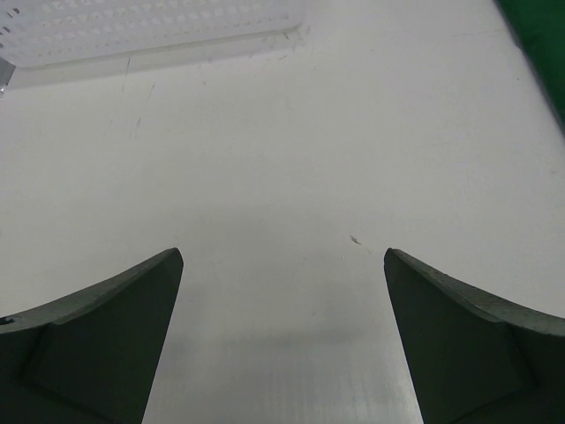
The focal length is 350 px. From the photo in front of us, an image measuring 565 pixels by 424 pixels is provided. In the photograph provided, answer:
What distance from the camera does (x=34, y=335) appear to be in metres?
0.065

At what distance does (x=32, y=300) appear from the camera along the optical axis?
21.3 cm

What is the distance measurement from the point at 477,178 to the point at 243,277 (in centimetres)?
15.9

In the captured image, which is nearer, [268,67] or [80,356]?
[80,356]

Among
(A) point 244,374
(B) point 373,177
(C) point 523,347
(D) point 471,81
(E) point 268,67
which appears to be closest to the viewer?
(C) point 523,347

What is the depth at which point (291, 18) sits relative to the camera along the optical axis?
11.60 inches

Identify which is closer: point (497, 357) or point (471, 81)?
point (497, 357)

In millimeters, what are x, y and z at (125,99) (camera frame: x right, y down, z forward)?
(-135, -101, 293)

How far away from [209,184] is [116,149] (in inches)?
3.46

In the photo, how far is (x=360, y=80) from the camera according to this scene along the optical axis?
272 millimetres

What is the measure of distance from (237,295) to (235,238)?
37 mm

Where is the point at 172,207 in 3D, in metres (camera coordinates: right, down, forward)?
(-0.076, -0.007, 0.234)

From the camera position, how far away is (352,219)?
214 mm

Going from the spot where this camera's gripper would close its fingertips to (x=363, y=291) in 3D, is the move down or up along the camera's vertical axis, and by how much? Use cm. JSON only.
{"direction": "down", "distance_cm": 2.4}

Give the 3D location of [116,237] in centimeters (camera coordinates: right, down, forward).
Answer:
(-11.1, 1.3, 22.8)

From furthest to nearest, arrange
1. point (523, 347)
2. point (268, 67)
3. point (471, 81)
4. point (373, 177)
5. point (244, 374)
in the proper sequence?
point (268, 67)
point (471, 81)
point (373, 177)
point (244, 374)
point (523, 347)

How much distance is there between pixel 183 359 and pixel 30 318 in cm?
12.1

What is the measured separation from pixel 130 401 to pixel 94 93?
28.5 centimetres

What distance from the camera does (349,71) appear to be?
0.279m

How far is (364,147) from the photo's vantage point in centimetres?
24.0

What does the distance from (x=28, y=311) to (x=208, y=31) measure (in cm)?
27.6

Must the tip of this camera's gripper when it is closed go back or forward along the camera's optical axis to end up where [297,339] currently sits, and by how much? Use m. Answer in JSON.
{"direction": "forward", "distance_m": 0.034}

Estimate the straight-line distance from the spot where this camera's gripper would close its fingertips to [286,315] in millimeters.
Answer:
55

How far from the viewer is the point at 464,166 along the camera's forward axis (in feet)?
0.733

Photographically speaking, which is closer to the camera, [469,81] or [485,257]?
[485,257]

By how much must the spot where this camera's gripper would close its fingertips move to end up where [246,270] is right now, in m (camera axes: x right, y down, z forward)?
(-0.021, 0.014, 0.056)

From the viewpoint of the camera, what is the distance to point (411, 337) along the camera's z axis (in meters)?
0.119
